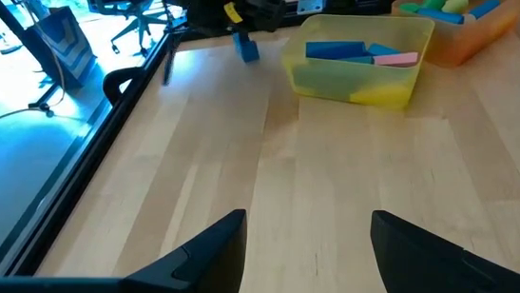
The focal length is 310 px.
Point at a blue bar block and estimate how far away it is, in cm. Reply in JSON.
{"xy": [331, 50], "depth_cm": 44.7}
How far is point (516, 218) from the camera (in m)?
0.281
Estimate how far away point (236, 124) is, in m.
0.444
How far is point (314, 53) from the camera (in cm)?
45.0
